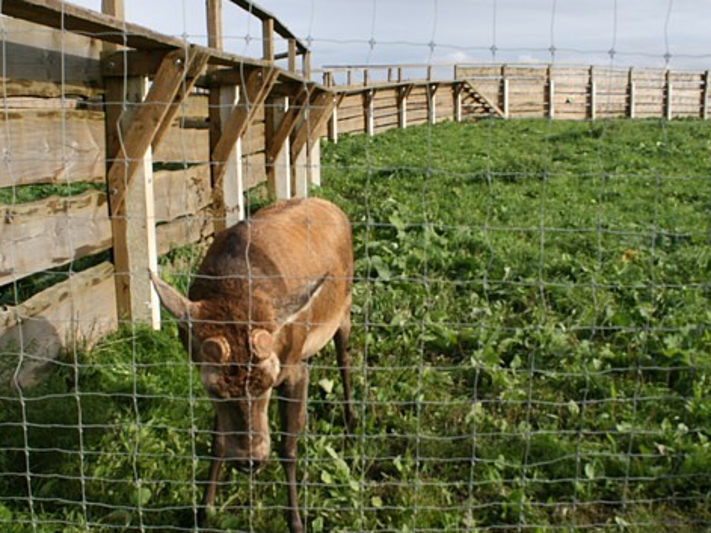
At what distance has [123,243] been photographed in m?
5.97

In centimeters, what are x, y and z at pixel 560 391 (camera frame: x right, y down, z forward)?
(132, 81, 515)

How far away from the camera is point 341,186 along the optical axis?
13.5 metres

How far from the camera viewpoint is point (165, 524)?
387cm

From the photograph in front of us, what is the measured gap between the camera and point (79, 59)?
17.9 ft

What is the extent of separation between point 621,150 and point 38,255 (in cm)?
1450

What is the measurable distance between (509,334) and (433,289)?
121cm

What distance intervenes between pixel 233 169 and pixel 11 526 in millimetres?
5252

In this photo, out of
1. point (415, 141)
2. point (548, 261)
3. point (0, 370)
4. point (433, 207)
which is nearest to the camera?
point (0, 370)

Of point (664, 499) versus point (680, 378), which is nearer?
point (664, 499)

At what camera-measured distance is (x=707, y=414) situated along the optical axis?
4.63m

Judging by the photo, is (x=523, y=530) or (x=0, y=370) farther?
(x=0, y=370)

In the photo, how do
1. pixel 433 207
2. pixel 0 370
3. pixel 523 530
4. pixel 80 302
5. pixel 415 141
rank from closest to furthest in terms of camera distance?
pixel 523 530
pixel 0 370
pixel 80 302
pixel 433 207
pixel 415 141

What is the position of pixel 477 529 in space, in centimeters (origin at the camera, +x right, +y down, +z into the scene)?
(55, 118, 357)

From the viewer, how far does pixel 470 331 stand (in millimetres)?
6017

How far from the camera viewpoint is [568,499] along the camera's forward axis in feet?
13.3

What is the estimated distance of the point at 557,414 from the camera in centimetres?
488

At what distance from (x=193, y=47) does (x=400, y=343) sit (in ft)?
8.33

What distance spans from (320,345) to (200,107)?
4496mm

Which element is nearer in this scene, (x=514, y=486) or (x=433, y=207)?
(x=514, y=486)

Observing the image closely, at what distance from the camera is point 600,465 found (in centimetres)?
423

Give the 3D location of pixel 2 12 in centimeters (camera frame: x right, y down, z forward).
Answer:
(-167, -120, 377)

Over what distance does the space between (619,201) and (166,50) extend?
25.1 ft
